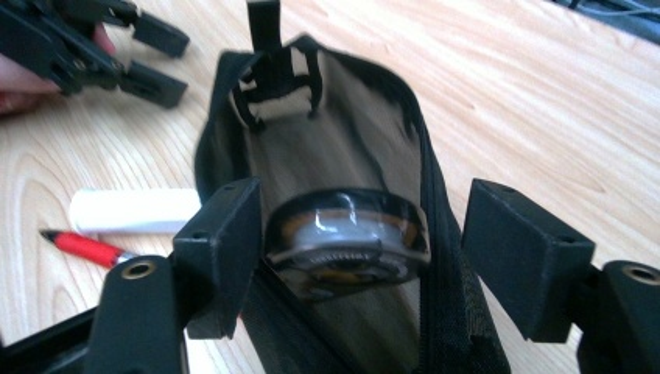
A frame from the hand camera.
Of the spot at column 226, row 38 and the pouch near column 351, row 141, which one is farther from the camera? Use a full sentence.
From the camera's viewpoint, the farther of the pouch near column 351, row 141 and the spot at column 226, row 38 is the spot at column 226, row 38.
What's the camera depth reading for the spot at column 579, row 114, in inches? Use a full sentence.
Looking through the camera, the spot at column 579, row 114 is about 9.8 inches away.
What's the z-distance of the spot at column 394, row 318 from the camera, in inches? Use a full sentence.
The spot at column 394, row 318 is at a depth of 6.3 inches.
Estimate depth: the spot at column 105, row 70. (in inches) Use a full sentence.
Relative to the camera, the spot at column 105, row 70 sits at a depth of 8.5 inches.
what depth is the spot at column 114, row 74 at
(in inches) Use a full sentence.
In camera coordinates, the spot at column 114, row 74 has a depth of 8.5 inches.
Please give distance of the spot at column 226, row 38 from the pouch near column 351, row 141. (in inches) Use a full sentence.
The spot at column 226, row 38 and the pouch near column 351, row 141 are 7.2 inches apart.
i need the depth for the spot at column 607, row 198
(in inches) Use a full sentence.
The spot at column 607, row 198 appears at a camera distance of 8.1 inches.
